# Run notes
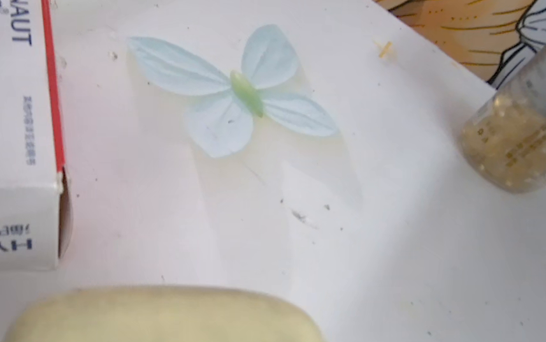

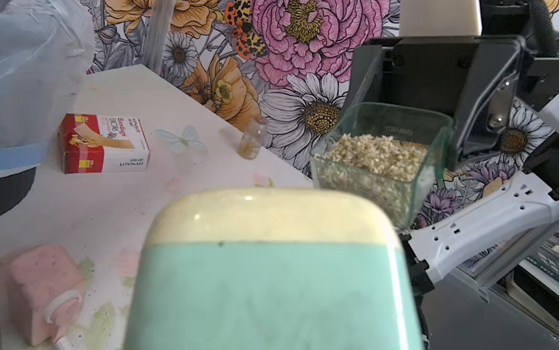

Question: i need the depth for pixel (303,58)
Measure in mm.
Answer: 774

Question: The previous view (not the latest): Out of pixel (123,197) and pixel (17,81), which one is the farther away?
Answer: pixel (123,197)

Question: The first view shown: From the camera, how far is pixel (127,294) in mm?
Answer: 62

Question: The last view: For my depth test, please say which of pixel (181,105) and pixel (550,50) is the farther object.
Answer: pixel (181,105)

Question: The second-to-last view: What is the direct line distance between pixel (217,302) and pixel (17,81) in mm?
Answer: 103

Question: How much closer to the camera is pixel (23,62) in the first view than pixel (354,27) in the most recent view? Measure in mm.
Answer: 571

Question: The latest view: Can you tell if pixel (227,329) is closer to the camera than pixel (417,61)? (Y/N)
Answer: Y

